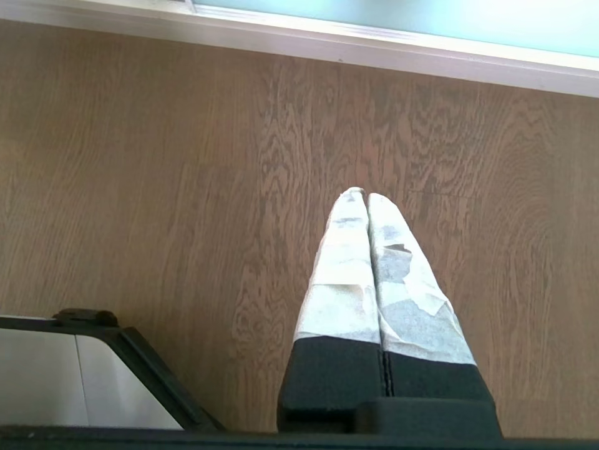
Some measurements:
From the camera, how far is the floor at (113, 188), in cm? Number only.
71.0
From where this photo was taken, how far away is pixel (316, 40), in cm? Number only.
69.6
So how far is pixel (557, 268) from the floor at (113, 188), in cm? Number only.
79.0
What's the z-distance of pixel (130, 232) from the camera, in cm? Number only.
69.7
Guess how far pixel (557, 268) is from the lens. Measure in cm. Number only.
66.9
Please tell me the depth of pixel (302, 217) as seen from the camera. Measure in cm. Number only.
69.5
